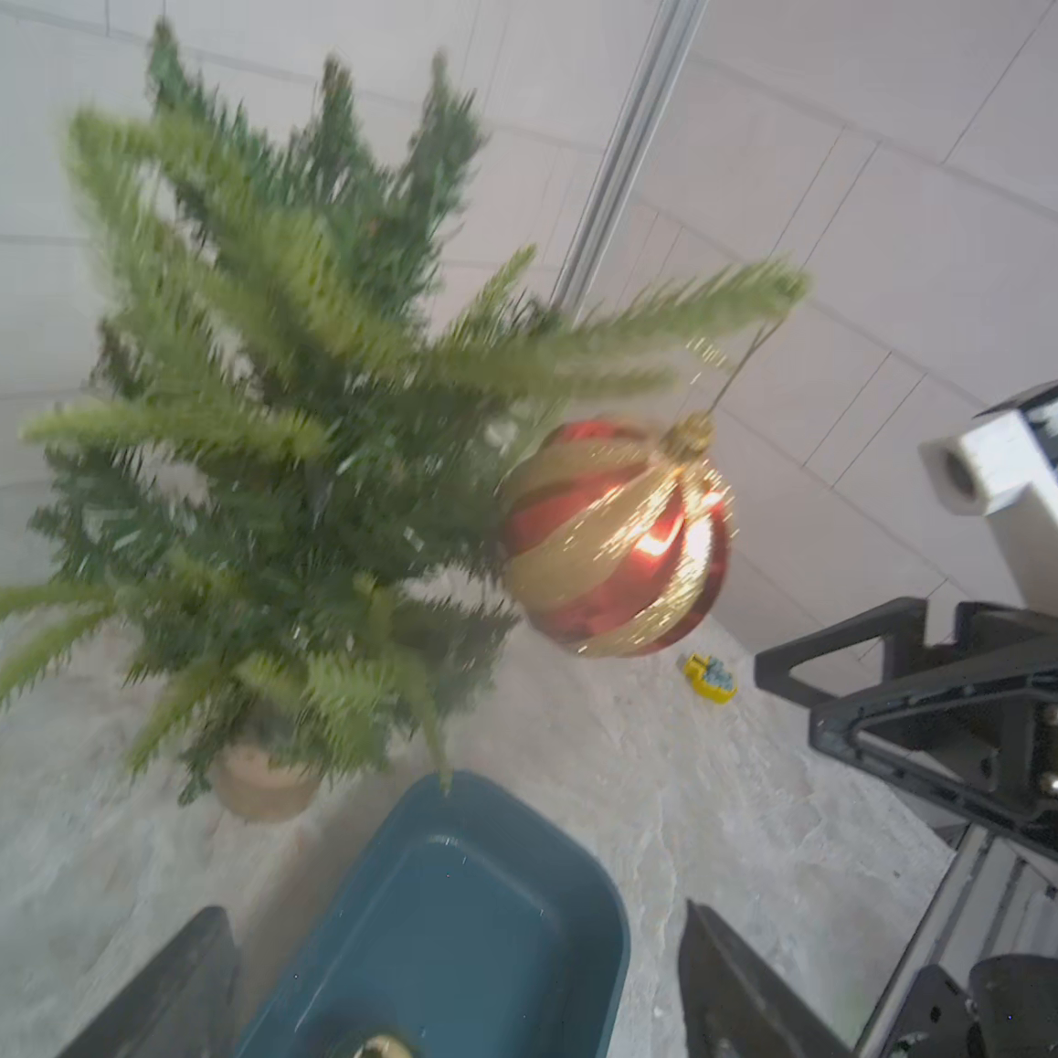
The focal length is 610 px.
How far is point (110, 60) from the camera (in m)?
0.428
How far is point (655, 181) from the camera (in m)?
0.742
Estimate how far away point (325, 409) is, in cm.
20.5
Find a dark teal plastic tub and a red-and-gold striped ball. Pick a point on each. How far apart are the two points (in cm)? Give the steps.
Dark teal plastic tub: pixel (468, 946), depth ≈ 40.0 cm
Red-and-gold striped ball: pixel (620, 500), depth ≈ 17.8 cm
Difference in the image plane ≈ 25.0 cm
Depth difference = 40.0 - 17.8 = 22.2 cm
Distance = sqrt(difference in the image plane^2 + depth difference^2) = sqrt(25.0^2 + 22.2^2) = 33.4 cm
